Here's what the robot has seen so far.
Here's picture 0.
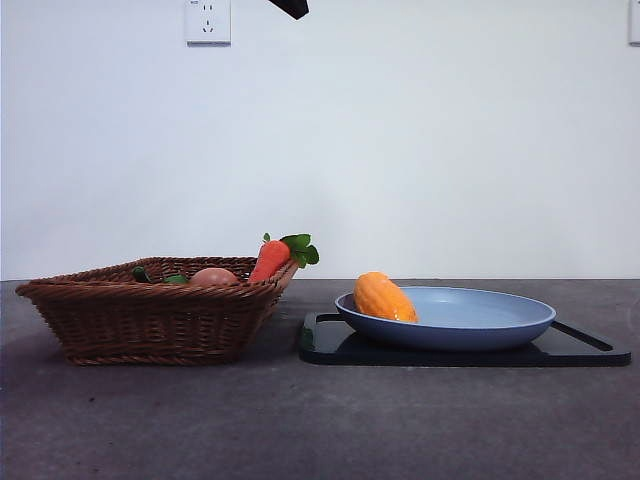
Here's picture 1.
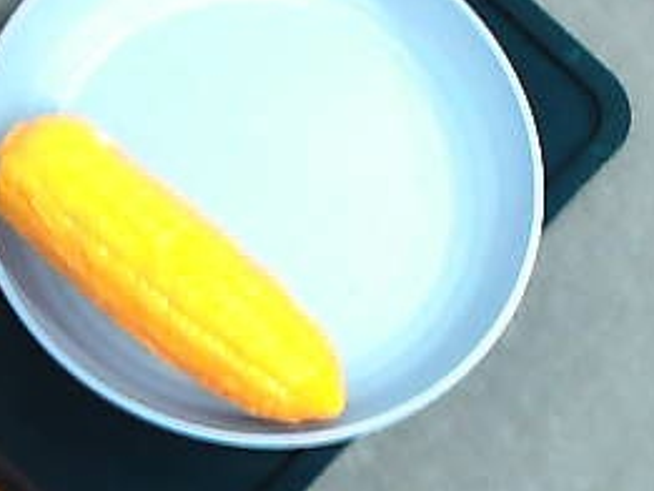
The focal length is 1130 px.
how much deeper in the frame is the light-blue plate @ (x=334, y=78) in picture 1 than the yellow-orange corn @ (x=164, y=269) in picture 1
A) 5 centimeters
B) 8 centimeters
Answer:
B
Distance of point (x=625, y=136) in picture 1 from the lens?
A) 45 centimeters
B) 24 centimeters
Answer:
A
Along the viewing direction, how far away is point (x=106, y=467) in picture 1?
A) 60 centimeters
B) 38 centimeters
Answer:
B
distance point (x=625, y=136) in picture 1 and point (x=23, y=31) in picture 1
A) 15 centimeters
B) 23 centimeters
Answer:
B
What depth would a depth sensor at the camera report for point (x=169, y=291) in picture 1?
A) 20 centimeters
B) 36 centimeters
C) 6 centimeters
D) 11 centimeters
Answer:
B
